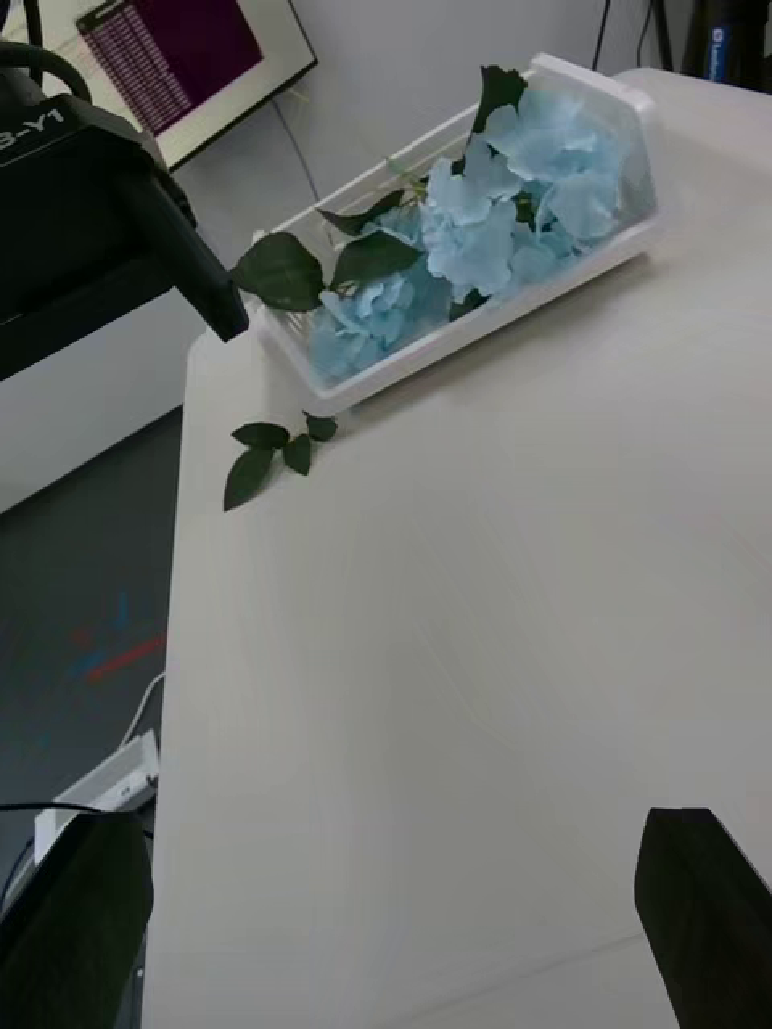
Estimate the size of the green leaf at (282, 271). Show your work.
Actual span: about 7.4 cm
Edge pixels: (250, 250), (317, 295)
Span in the image = sqrt((317 - 250)^2 + (295 - 250)^2) = 81 px
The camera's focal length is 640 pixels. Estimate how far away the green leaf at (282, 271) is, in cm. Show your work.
Depth = focal length * actual span / span in the image = 640 * 7.4 / 81 = 58.5 cm
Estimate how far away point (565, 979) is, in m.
0.268
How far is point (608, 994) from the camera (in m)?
0.258
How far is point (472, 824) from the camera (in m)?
0.327
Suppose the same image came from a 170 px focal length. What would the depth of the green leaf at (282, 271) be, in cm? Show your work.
Depth = focal length * actual span / span in the image = 170 * 7.4 / 81 = 15.5 cm
